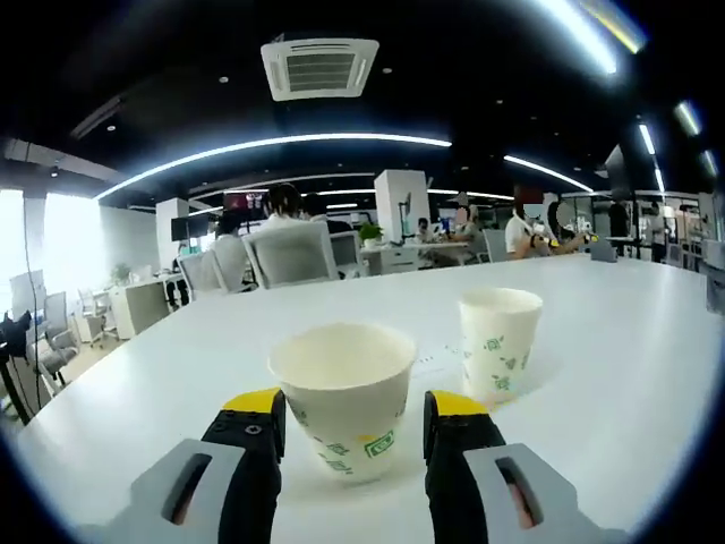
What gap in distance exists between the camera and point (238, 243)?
6.278 ft

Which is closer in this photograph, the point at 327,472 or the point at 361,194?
the point at 327,472

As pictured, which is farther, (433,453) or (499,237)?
(499,237)

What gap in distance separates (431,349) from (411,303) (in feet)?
0.677

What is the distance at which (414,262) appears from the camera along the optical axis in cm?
316.5

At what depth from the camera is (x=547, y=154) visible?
325.7 centimetres

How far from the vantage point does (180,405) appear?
0.169 meters

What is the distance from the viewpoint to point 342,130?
3.454 metres

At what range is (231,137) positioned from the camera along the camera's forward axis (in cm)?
311.7

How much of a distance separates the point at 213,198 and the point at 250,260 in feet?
17.618

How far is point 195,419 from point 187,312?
1.771ft

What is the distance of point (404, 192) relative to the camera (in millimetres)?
5230

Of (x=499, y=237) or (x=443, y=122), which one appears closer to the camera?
(x=499, y=237)

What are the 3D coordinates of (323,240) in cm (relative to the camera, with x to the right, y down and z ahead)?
(-20.8, -23.6, 130.8)

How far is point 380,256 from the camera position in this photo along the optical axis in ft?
10.084

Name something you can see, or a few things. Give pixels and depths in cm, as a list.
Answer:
- paper cup (342, 397): 8.4 cm

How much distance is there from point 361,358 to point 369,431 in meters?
0.044

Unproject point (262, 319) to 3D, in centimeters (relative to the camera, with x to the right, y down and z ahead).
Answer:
(-19.9, 7.2, 45.3)
